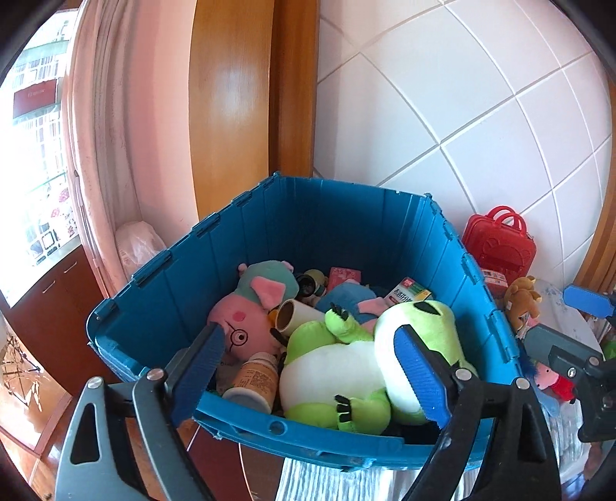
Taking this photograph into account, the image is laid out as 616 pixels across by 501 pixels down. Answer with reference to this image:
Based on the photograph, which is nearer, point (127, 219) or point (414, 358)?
point (414, 358)

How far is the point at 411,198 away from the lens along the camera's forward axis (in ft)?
1.79

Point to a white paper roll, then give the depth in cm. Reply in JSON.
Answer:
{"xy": [297, 314], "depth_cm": 28.8}

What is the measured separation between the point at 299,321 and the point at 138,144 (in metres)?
1.27

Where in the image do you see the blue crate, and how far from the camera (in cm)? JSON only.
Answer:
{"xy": [293, 424], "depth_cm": 12.2}

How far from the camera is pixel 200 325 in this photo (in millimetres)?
314

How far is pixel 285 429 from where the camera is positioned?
0.12 meters

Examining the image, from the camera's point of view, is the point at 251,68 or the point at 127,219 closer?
the point at 251,68

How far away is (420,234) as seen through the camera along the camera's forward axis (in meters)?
0.51

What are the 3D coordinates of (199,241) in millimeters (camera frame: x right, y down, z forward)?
(-150, -26, 307)

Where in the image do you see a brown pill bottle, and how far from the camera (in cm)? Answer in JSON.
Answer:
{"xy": [252, 382], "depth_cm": 21.4}

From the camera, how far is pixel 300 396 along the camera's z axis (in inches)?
7.88

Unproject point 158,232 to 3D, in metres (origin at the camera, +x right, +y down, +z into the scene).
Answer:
(-0.860, -0.158, 1.170)

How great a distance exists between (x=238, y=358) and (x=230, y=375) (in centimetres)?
3.0

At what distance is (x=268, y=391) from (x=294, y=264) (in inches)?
19.90

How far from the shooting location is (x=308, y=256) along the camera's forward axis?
0.69m

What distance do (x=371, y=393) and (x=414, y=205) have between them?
1.622ft

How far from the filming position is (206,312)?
1.074 feet

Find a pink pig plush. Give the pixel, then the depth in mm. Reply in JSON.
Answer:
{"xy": [239, 320], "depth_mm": 314}

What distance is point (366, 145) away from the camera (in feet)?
2.35

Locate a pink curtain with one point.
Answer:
(104, 135)

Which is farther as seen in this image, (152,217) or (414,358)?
(152,217)

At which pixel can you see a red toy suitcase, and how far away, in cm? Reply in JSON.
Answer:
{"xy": [499, 247], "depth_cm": 59.5}
